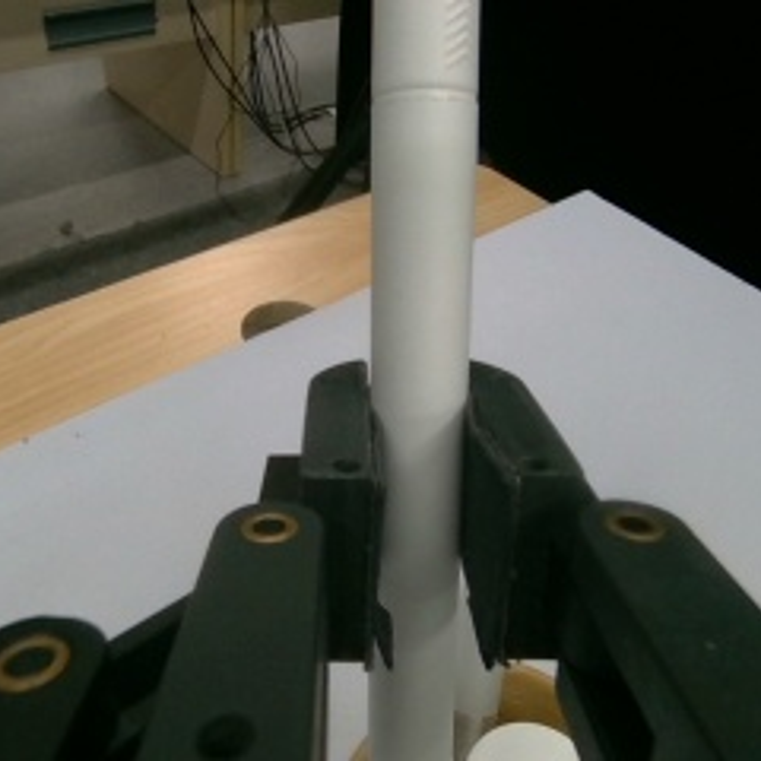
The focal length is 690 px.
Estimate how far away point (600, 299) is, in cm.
39.8
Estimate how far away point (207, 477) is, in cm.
28.0
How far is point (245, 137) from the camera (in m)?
1.786
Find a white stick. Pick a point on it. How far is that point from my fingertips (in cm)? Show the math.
Where the fingertips would meet: pixel (395, 426), depth ≈ 11.4 cm
White stick: pixel (407, 61), depth ≈ 8.4 cm
Ahead = object depth − fingertip depth = 8.4 − 11.4 = -3.0 cm
Right of the fingertips ≈ -0.1 cm
Down from the fingertips ≈ -4.6 cm
Total distance = √(ahead² + right² + down²) = √((-3.0)² + (-0.1)² + (-4.6)²) = 5.5 cm
